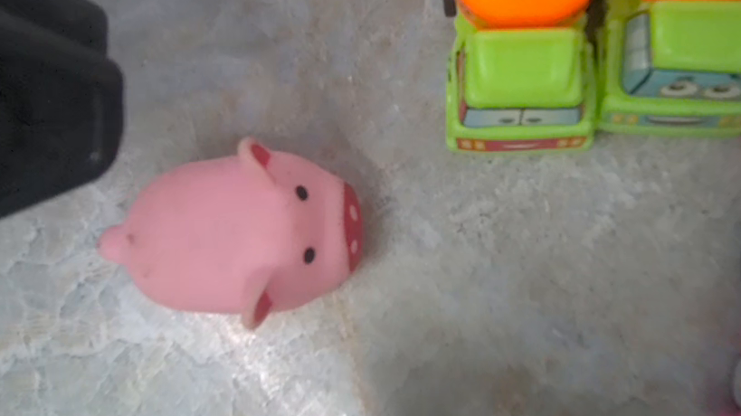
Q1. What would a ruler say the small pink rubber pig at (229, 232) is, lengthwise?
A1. 46mm

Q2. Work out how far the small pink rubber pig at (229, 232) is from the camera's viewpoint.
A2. 115mm

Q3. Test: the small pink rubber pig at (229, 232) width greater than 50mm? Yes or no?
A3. no

